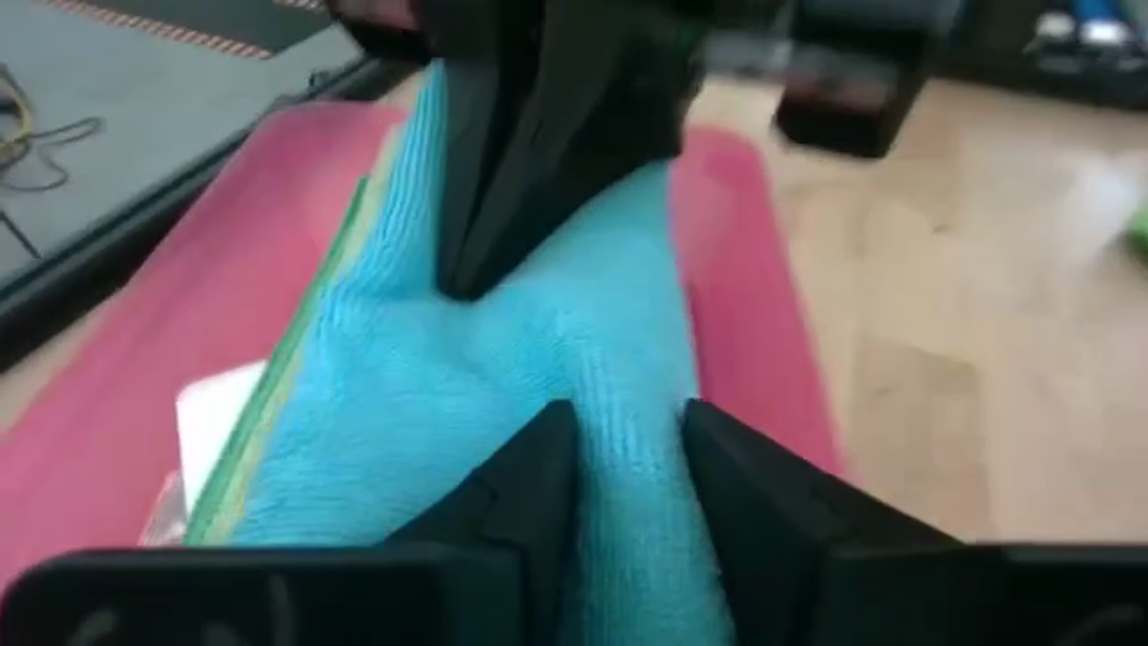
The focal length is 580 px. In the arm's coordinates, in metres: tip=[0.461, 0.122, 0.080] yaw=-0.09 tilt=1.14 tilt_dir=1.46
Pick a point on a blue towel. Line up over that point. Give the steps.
Blue towel: pixel (626, 404)
Going straight down, the gripper lands at: (632, 429)
Offset right in the picture: about -0.002 m
Offset up in the picture: about 0.000 m
Picture right, in the arm's axes = (cos(yaw), sin(yaw)) = (cos(-0.09), sin(-0.09)) = (0.996, -0.090)
Picture up, in the arm's axes = (-sin(yaw), cos(yaw)) = (0.090, 0.996)
Move = offset right * picture right + offset up * picture up = -0.002 * (0.996, -0.090) + 0.000 * (0.090, 0.996) = (-0.002, 0.000) m
Target = tip + move = (0.461, 0.122) + (-0.002, 0.000) = (0.459, 0.122) m
Distance to move = sqrt((-0.002)^2 + 0.000^2) = 0.002 m
Already lined up (within 0.02 m)? 0.002 < 0.02, so yes
